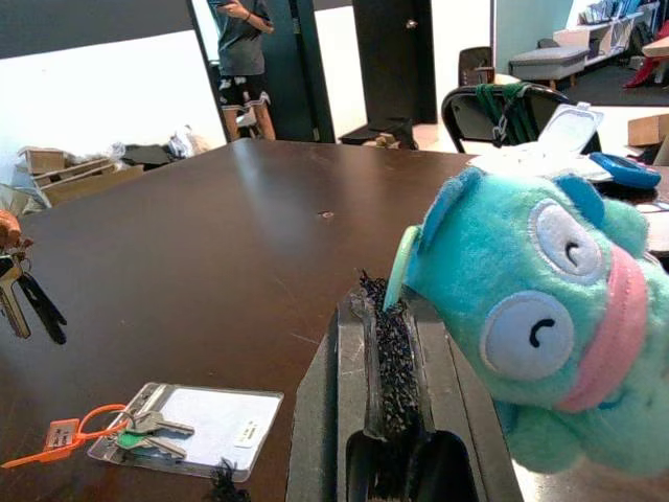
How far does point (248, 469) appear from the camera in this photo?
0.24m

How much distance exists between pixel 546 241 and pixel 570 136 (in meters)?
0.48

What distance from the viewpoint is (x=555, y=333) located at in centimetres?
10.3

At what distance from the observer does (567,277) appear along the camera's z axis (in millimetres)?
104

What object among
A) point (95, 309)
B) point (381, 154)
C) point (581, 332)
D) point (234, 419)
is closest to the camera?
point (581, 332)

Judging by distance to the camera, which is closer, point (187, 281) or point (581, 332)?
point (581, 332)

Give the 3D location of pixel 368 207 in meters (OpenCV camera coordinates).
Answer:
(0.045, -0.050, 0.559)

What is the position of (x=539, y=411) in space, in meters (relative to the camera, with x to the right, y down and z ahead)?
(0.057, 0.046, 0.117)

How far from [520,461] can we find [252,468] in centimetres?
17.1

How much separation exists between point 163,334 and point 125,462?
13.5 centimetres

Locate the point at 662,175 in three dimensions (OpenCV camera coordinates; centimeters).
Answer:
(38.7, -8.3, 49.8)

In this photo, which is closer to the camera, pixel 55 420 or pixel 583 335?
pixel 583 335

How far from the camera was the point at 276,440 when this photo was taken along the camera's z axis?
10.08 inches

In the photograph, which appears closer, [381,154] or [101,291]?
[101,291]

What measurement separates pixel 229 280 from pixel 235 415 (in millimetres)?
189

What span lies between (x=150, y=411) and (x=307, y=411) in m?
0.27

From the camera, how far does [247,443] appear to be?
0.26 meters

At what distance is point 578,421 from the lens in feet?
0.38

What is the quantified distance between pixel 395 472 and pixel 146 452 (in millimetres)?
249

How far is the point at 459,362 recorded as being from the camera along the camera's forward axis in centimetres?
8.2

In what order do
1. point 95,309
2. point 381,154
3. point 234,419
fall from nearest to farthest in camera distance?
1. point 234,419
2. point 95,309
3. point 381,154

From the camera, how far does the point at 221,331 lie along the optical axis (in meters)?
0.37

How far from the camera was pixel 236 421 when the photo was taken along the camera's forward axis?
275 millimetres
